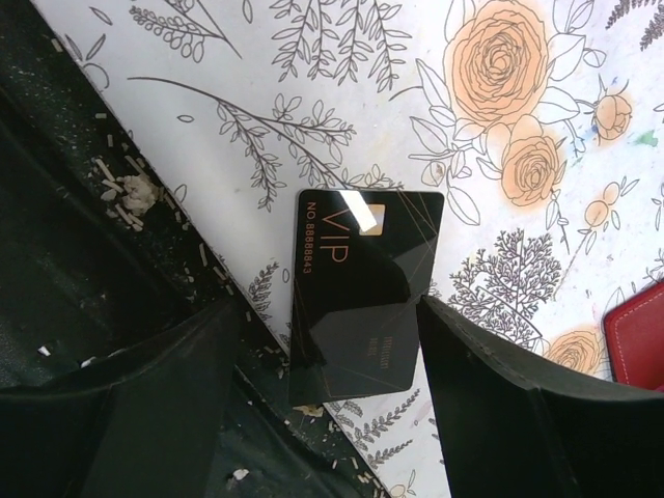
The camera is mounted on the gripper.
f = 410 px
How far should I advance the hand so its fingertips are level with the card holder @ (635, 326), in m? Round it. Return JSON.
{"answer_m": 0.02}
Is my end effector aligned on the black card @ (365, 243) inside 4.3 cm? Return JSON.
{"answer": true}
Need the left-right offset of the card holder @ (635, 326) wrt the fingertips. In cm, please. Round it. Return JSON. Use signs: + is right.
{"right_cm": 15}
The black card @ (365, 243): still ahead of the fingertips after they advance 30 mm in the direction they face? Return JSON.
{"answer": false}
